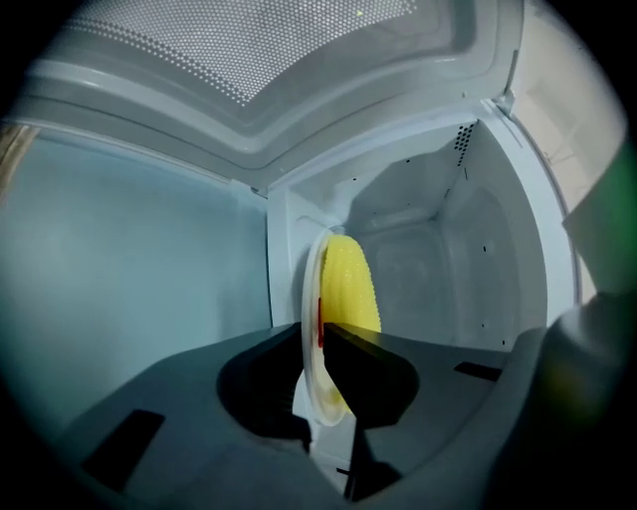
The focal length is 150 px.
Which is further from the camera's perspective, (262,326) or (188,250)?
(262,326)

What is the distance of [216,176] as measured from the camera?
0.360 ft

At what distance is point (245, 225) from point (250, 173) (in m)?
0.05

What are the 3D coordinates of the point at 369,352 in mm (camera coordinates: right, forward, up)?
(24, 62, -47)

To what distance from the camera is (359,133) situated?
0.09 meters

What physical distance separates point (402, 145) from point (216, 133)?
0.450ft

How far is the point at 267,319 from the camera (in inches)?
5.47

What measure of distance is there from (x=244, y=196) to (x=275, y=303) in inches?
4.33

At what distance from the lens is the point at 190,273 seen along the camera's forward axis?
0.09 metres

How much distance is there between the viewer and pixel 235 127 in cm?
7.4

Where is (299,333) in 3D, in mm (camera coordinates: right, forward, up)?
(-13, 94, -54)

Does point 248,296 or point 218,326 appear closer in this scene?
point 218,326

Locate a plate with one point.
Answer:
(309, 269)

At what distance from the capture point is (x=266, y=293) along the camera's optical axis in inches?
5.71

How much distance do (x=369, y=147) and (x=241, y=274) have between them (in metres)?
0.15

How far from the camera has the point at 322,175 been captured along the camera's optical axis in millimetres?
130

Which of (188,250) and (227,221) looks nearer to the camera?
(188,250)

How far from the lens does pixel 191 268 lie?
0.09m
